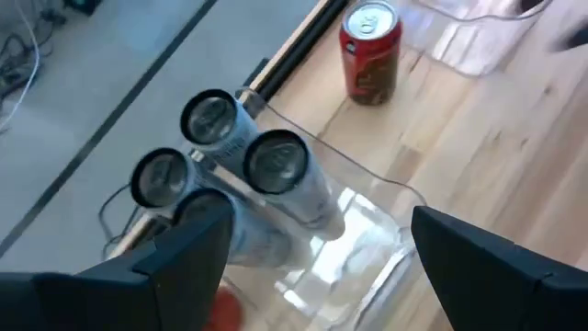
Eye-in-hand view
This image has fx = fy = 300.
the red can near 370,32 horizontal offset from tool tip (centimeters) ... right: 6
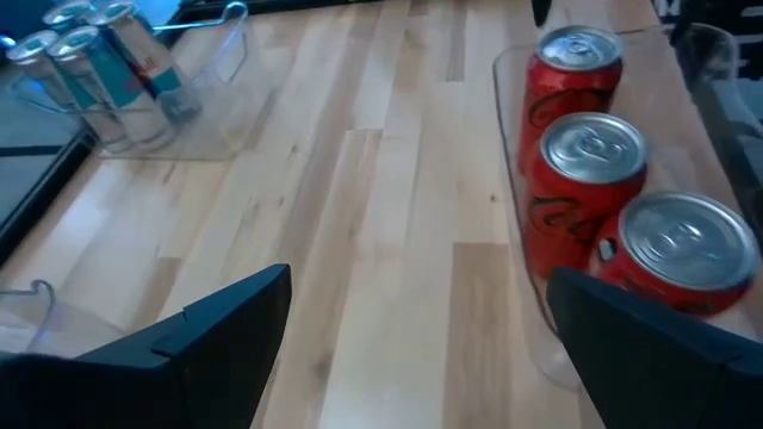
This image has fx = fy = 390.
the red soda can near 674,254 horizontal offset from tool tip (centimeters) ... right: 12
